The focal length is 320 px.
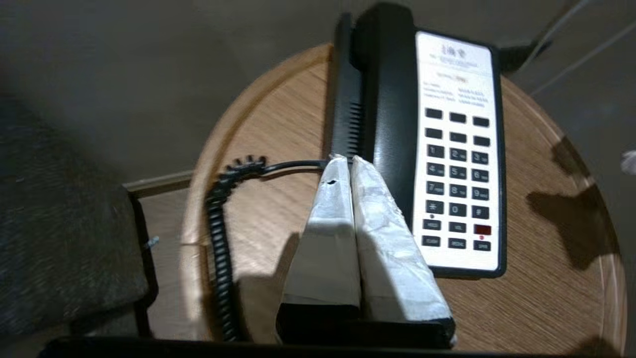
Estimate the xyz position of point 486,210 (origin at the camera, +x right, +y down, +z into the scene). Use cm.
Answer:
(13.5, 2.2, 26.1)

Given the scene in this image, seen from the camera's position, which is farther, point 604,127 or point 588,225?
point 604,127

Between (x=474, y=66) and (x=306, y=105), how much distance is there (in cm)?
15.5

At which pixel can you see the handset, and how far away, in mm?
(392,99), 224 mm

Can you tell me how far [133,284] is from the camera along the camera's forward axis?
23.30 inches

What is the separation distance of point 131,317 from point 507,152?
27.61 inches

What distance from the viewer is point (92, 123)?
44.7 cm

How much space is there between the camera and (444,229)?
10.05 inches

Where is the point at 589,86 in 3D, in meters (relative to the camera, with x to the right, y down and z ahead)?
(0.683, -0.246, 0.815)

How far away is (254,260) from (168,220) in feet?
2.109

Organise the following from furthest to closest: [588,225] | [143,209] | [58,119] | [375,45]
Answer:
[143,209] → [58,119] → [588,225] → [375,45]

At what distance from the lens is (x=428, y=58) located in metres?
0.278

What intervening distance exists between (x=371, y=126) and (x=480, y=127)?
113 millimetres

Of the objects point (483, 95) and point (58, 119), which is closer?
point (483, 95)

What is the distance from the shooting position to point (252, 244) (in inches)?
10.33

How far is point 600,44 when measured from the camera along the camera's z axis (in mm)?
774

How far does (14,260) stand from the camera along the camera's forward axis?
0.949ft

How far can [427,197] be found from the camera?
0.838ft
